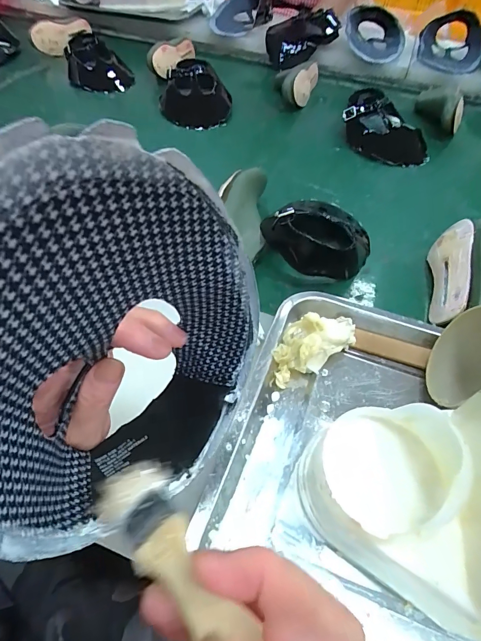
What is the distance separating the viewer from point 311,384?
338 mm

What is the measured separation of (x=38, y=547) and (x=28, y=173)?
153 mm

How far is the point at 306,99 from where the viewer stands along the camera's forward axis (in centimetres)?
75.6

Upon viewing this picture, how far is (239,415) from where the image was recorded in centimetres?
29.3

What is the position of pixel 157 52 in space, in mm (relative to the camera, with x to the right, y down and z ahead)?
(-183, -592, 793)

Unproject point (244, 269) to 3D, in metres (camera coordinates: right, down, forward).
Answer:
(0.002, -0.025, 0.173)

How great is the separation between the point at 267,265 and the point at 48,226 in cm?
41.3

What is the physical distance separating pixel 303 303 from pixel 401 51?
84.6cm

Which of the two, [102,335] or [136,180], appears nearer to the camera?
[136,180]

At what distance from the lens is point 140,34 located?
1012 millimetres

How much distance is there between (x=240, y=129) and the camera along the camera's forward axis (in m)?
0.739

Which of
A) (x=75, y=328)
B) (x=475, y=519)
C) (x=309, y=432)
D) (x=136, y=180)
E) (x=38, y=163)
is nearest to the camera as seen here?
(x=38, y=163)

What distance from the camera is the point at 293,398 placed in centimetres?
32.8

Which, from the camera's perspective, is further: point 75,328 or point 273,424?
point 273,424

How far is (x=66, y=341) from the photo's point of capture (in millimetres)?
134

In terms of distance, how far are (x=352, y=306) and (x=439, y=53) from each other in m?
0.877

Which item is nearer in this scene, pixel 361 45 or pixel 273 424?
pixel 273 424

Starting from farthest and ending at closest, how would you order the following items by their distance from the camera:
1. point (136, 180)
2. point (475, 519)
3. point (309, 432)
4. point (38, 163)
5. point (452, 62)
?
point (452, 62) → point (309, 432) → point (475, 519) → point (136, 180) → point (38, 163)

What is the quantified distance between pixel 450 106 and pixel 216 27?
63.7cm

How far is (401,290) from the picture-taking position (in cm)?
48.1

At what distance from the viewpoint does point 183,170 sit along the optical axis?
0.382ft

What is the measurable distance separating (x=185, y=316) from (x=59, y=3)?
1410 millimetres

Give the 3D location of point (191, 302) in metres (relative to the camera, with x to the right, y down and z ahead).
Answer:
(-0.026, -0.009, 0.188)
